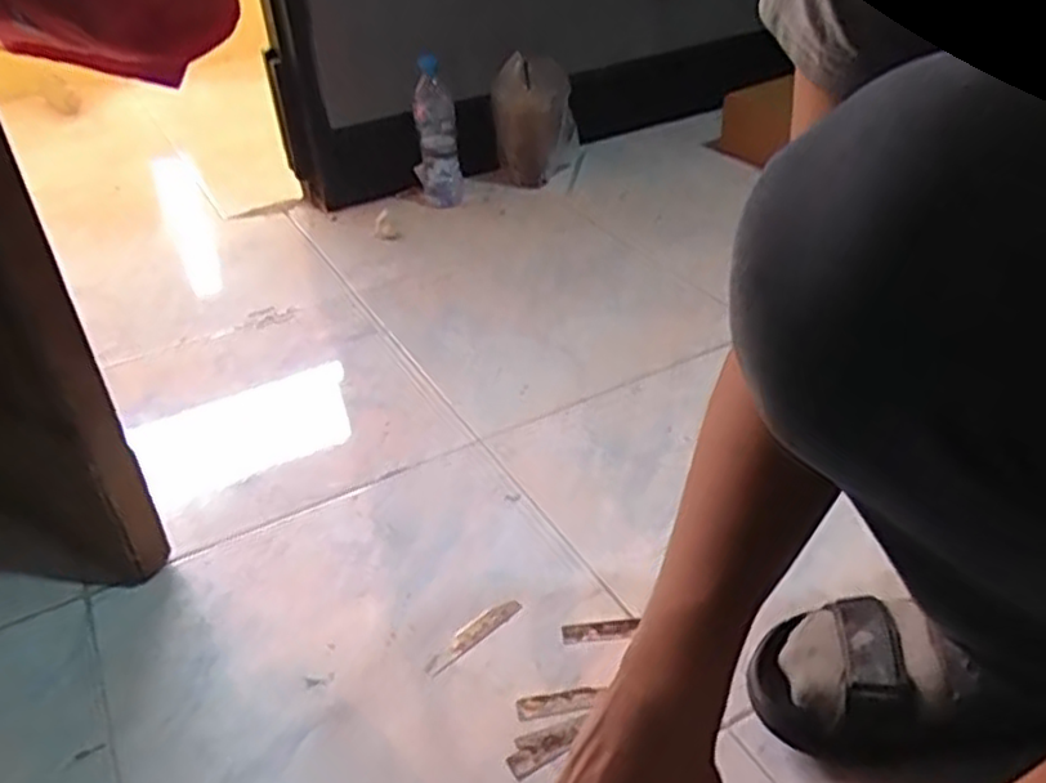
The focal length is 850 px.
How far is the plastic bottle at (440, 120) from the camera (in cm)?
135.6
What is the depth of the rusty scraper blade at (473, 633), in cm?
69.5
